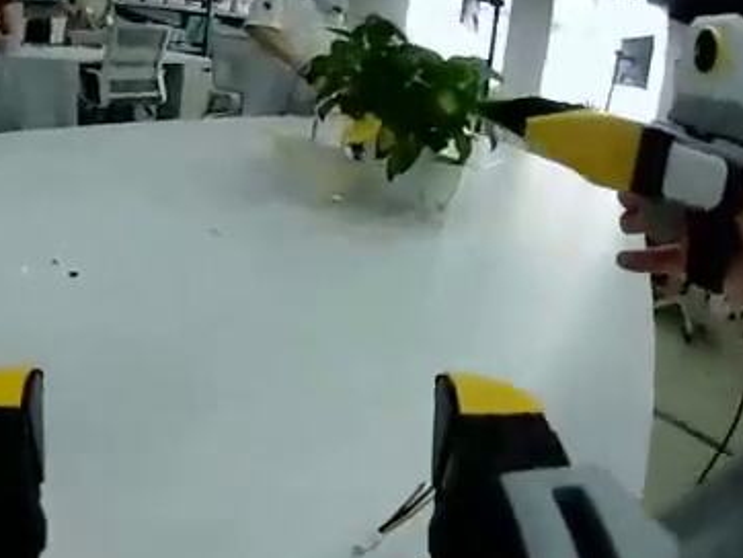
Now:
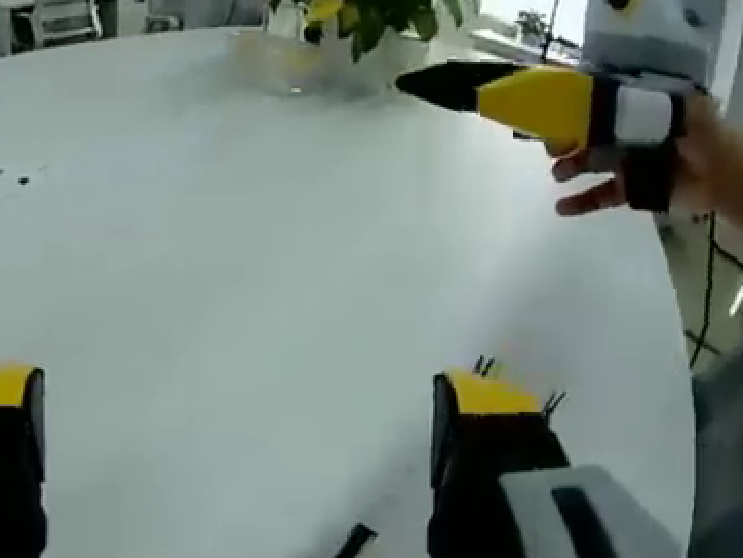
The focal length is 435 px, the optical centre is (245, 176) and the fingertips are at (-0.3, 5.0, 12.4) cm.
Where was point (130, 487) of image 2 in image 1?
[125, 524]
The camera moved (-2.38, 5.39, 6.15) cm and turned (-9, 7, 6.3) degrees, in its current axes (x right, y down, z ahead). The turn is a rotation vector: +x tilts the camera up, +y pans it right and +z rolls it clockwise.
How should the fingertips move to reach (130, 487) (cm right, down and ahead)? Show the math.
Same point in image 1: (125, 524)
Lens distortion: too large to triangulate
Depth by eye: about 14.8 cm
Right of the camera: about -5.0 cm
Down from the camera: about 13.5 cm
From the fingertips = (right, down, depth) - fingertips = (-5.0, 13.5, 14.8) - (-0.3, 5.0, 12.4) = (-4.7, 8.5, 2.4) cm
Between the fingers? no
